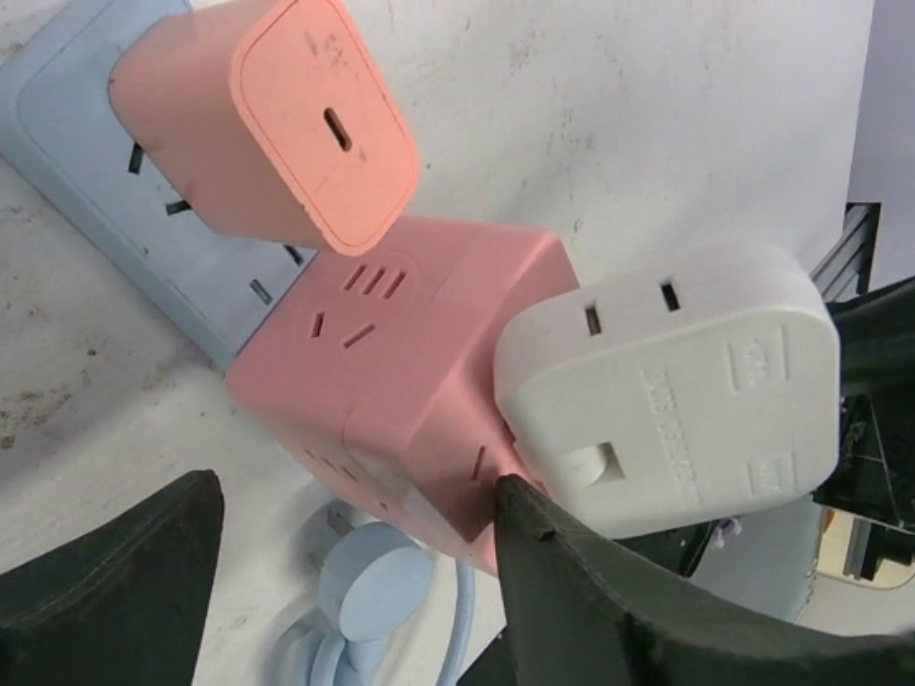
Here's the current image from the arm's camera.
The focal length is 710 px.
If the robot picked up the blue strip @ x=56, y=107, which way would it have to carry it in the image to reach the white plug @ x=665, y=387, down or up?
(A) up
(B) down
B

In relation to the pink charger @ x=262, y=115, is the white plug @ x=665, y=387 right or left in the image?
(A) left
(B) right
B

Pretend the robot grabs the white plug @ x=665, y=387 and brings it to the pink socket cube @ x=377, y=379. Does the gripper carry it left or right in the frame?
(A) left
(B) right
A

